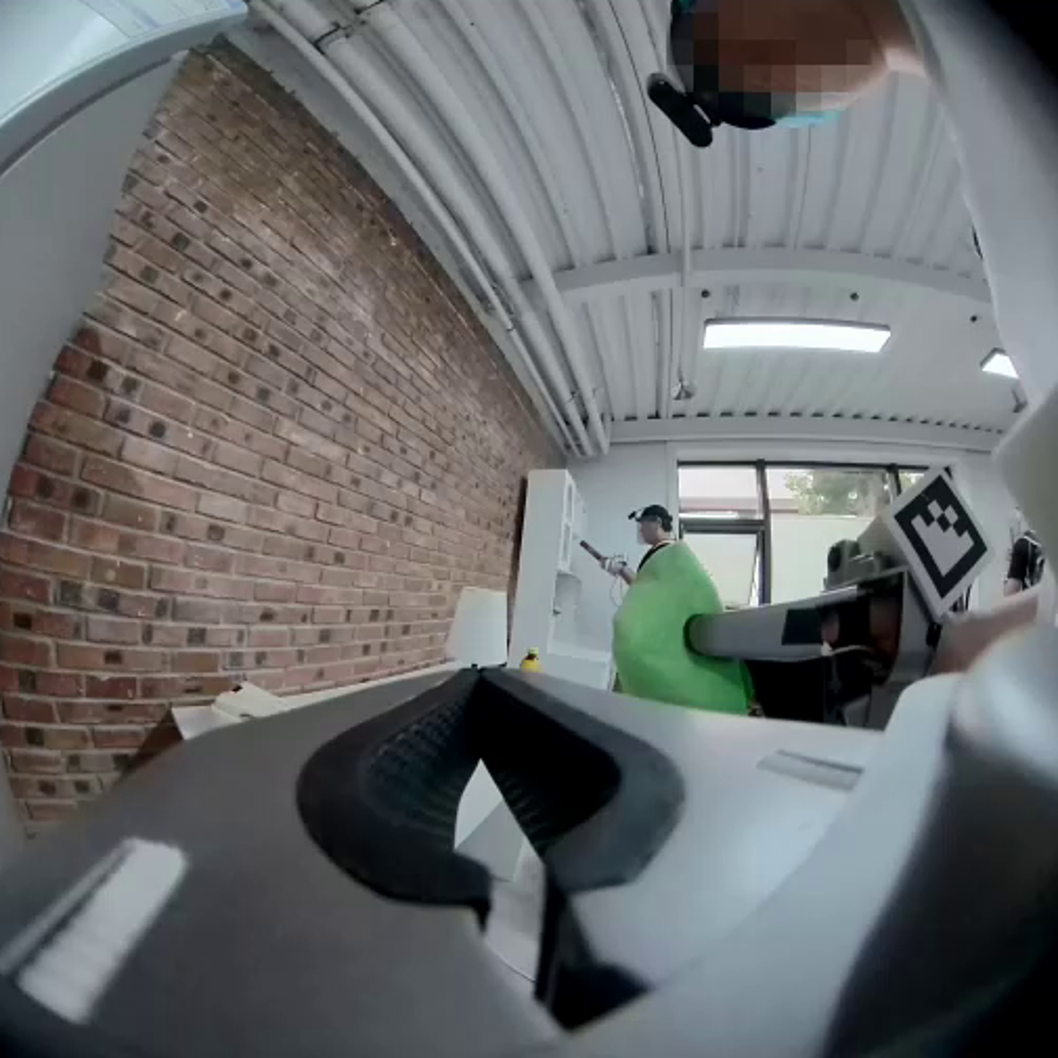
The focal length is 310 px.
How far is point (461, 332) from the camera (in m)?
1.50
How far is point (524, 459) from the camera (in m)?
2.30
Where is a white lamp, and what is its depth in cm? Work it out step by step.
Location: (476, 640)
Edges: (451, 626), (505, 626)
Apparent size = 505 - 451 = 54 px
Actual size ~ 13.4 cm
Depth = focal length * actual size / apparent size = 310 * 13.4 / 54 = 76.9 cm
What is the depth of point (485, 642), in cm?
72.6
